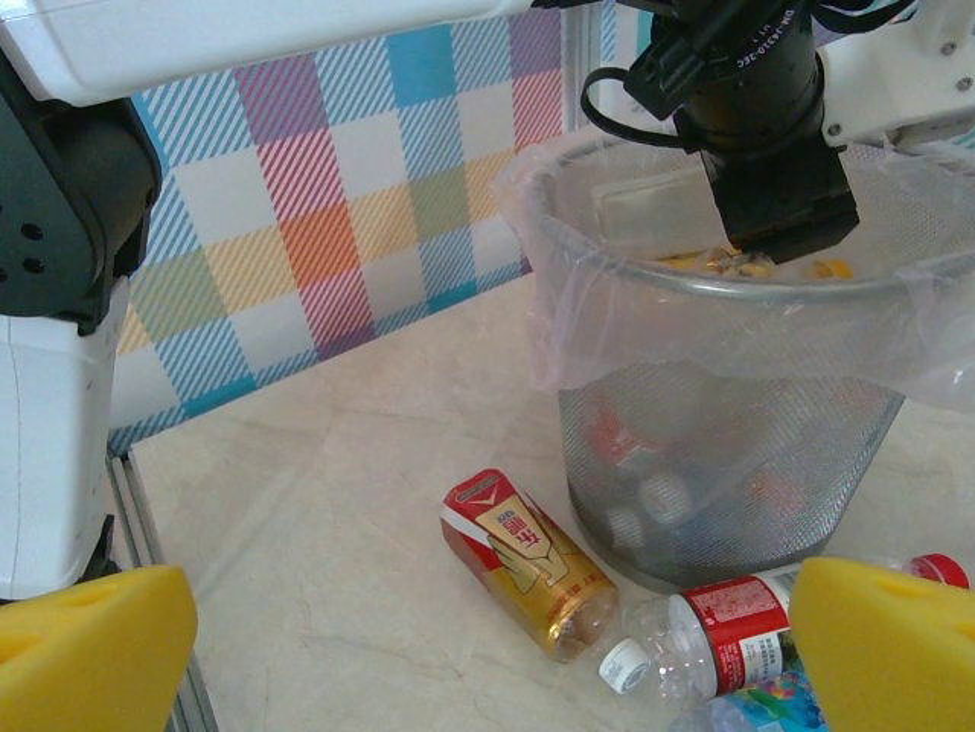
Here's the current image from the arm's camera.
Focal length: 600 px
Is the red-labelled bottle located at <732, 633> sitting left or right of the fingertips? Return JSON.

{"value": "right"}

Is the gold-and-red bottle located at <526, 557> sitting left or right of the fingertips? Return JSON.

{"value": "right"}

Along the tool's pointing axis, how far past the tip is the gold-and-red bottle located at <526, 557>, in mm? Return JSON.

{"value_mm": 243}

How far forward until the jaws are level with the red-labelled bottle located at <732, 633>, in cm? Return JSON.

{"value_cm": 18.5}

